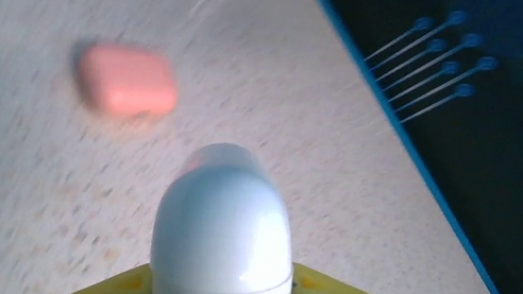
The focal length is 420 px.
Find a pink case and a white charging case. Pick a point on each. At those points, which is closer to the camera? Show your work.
Pink case: at (127, 80), depth ≈ 23.0 cm
White charging case: at (221, 244), depth ≈ 5.5 cm
Comparison: 5.5 < 23.0
Answer: white charging case
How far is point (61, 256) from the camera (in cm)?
18.1
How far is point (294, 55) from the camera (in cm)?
45.4
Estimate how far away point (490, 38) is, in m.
0.537
